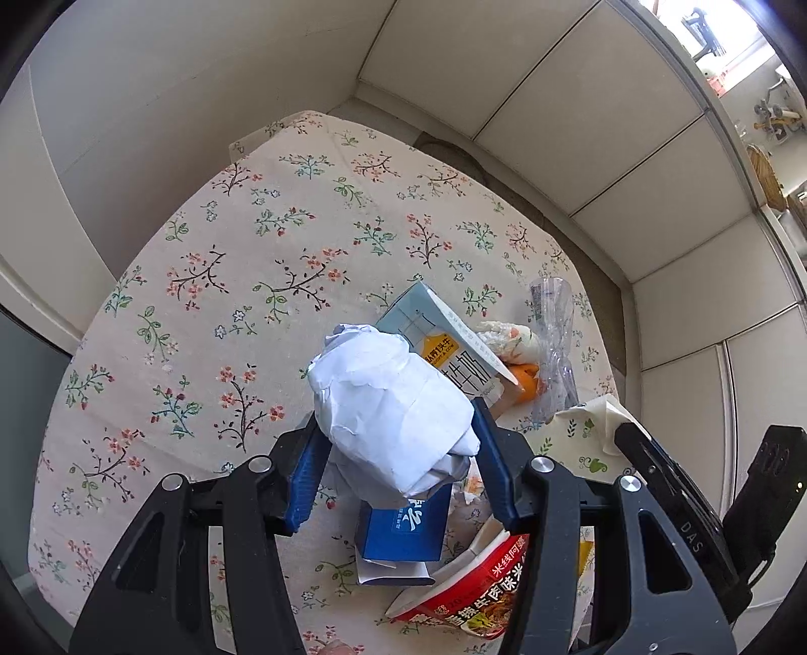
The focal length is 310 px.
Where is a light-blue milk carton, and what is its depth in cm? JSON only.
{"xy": [444, 343], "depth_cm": 22.7}
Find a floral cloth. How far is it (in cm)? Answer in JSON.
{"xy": [227, 302], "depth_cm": 20.7}
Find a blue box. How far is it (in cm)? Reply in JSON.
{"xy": [403, 528], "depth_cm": 16.8}
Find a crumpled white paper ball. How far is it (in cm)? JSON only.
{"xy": [394, 408], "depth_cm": 9.0}
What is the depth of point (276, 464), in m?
0.073
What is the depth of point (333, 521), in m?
0.187
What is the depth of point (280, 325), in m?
0.220
